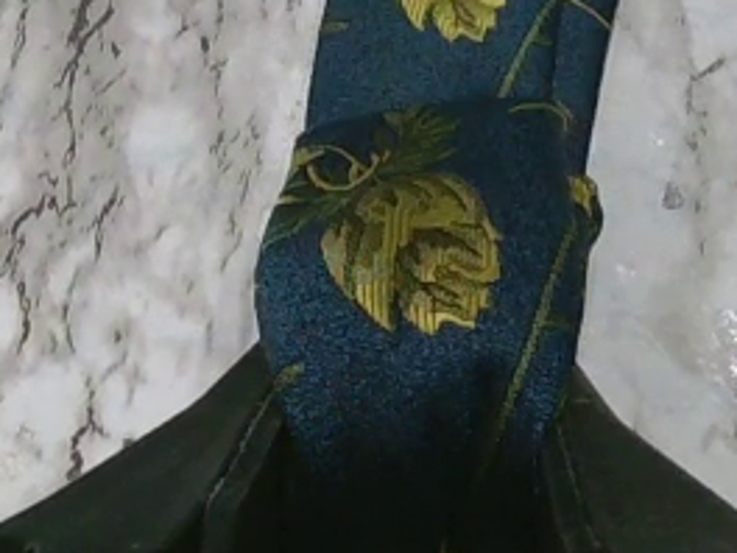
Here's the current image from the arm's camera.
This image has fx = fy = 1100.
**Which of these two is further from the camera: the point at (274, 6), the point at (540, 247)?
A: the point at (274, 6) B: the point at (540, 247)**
A

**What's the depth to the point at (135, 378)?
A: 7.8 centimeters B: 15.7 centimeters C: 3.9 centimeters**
B

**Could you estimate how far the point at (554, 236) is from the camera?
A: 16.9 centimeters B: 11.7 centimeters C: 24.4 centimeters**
B

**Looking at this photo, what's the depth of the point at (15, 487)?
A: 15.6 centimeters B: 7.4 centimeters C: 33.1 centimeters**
A

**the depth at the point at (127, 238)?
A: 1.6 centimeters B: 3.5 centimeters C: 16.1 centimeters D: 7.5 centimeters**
C

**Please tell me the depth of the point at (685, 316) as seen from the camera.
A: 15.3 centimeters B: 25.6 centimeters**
A

